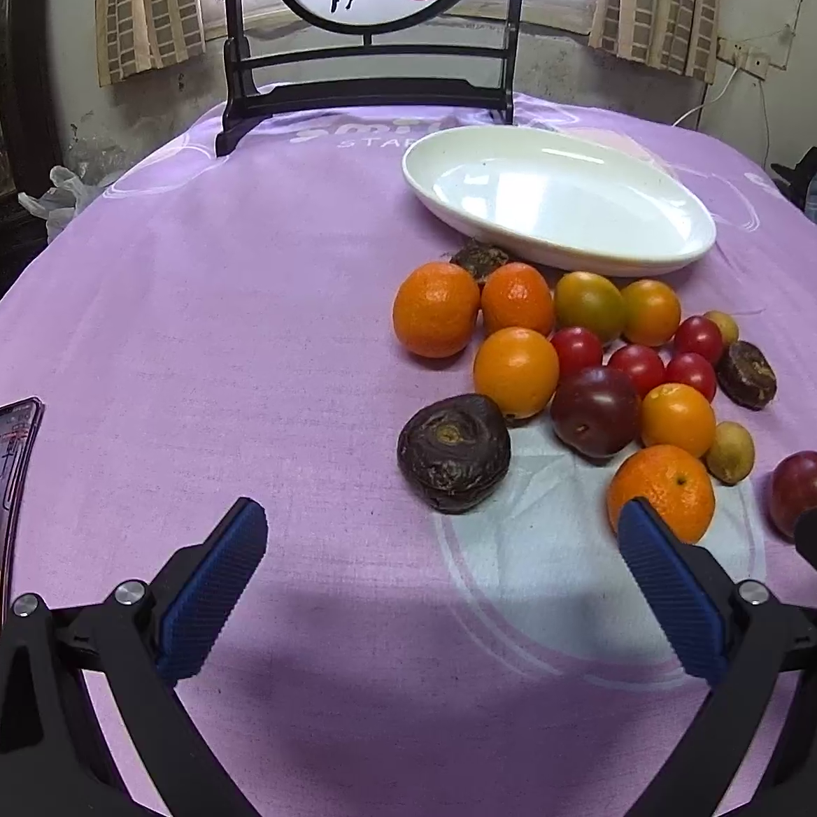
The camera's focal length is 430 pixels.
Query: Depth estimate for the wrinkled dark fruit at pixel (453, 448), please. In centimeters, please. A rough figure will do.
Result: About 16 cm from the camera.
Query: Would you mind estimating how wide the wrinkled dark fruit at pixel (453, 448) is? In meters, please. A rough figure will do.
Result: 0.04 m
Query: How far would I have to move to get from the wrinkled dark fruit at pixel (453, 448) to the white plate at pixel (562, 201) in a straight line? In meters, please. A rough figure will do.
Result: I get 0.26 m.
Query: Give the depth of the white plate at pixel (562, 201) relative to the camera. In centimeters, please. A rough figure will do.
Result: Maybe 33 cm.
